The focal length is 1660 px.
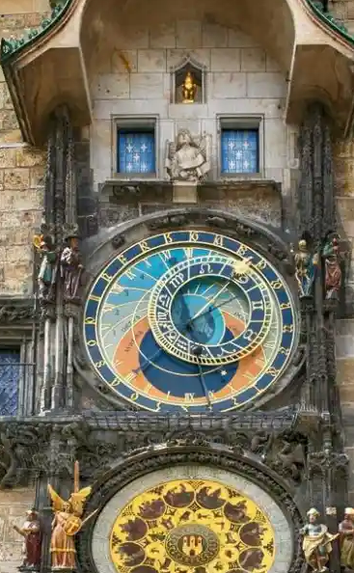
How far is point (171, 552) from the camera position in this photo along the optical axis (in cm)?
1137

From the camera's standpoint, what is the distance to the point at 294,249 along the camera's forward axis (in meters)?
12.3

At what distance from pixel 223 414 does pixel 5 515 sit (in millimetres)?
1702

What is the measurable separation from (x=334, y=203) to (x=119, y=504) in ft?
9.27

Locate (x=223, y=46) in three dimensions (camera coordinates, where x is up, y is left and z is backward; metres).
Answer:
(1.91, -0.37, -13.23)

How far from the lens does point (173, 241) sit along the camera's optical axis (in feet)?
40.8

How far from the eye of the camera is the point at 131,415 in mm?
11675

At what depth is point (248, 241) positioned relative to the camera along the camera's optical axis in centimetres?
1244

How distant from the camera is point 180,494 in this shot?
453 inches

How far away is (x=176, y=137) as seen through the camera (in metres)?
12.9

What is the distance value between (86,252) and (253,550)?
8.51 ft

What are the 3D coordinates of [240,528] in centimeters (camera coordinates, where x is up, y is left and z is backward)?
(-166, -44, -1141)

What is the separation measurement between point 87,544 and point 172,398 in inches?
49.4

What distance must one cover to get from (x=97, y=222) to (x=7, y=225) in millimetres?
731

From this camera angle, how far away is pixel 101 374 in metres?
12.0

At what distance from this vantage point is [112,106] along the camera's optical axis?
13020 mm

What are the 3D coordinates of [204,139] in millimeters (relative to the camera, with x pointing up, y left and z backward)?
(1141, -217, -12863)

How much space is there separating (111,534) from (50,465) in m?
0.64
